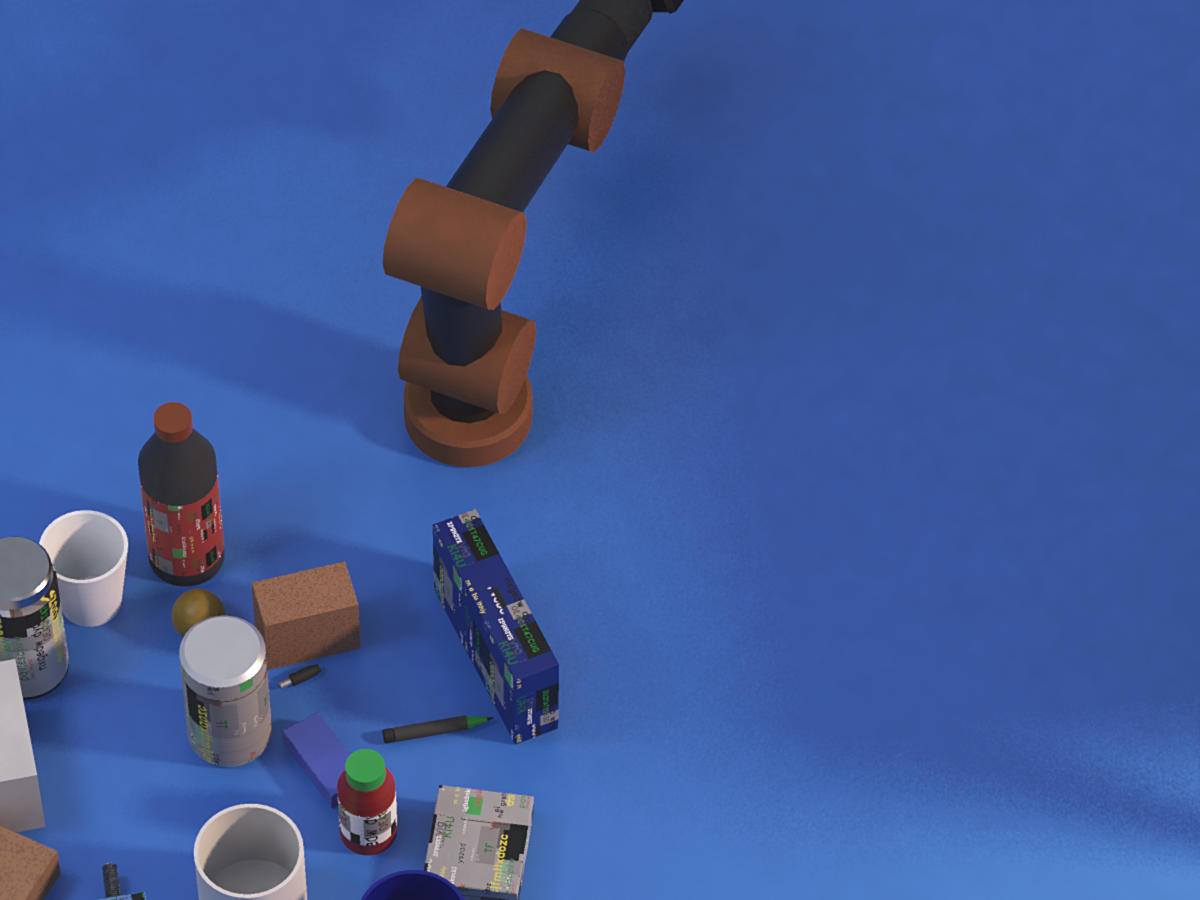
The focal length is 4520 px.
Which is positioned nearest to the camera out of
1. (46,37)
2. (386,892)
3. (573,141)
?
(386,892)

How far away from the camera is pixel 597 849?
3.501m

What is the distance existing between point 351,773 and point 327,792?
8.6 centimetres

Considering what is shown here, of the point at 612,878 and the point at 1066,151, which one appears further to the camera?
the point at 1066,151

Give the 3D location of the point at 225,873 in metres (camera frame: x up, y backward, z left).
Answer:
(-0.326, -3.478, 0.288)

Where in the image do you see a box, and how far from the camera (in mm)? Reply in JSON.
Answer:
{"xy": [480, 841], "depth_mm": 3472}

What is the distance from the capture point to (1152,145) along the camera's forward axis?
154.69 inches

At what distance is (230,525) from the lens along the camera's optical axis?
367.6 centimetres

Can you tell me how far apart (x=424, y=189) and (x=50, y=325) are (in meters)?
0.443

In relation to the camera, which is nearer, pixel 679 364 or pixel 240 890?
pixel 240 890

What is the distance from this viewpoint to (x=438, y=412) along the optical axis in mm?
3703

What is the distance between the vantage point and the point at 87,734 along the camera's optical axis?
139.98 inches

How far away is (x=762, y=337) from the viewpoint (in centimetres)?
379.8

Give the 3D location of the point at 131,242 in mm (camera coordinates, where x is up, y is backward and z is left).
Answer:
(177, -3848, 399)

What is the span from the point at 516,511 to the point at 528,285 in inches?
9.25

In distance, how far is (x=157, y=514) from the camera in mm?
3566

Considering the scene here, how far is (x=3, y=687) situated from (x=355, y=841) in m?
0.297

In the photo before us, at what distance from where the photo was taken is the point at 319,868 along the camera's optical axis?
11.440 feet
